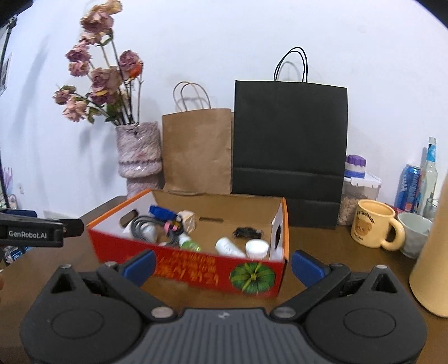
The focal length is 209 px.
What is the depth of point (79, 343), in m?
0.034
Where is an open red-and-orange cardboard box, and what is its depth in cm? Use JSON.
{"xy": [195, 268], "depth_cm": 26.8}
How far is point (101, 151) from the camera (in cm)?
67.3
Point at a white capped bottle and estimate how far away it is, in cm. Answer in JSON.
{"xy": [230, 247], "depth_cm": 34.0}
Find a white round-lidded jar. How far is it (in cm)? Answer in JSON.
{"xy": [256, 247], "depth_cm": 35.5}
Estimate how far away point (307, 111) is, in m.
0.382
